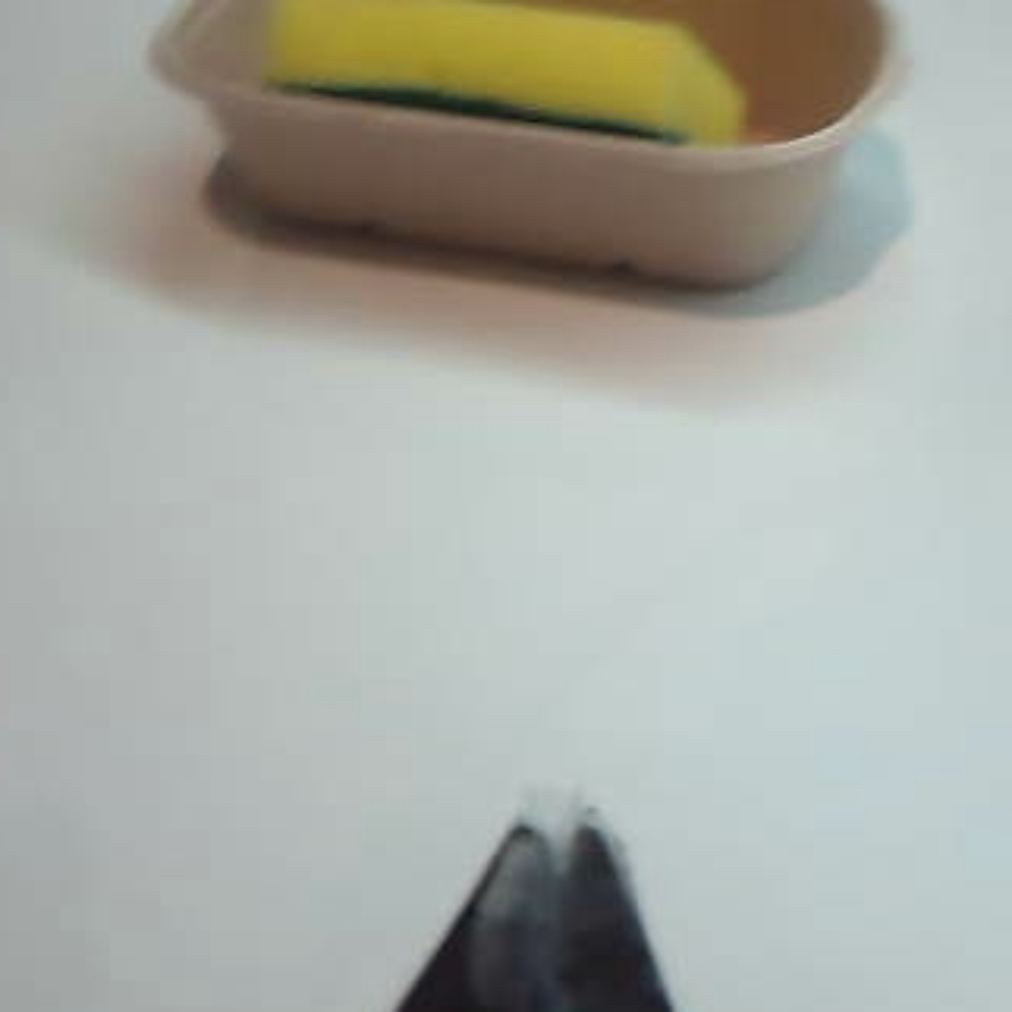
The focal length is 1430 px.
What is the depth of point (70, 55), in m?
0.464
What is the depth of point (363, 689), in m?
0.258
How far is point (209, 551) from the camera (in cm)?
28.6
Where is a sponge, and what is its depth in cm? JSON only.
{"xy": [491, 58], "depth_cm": 34.2}
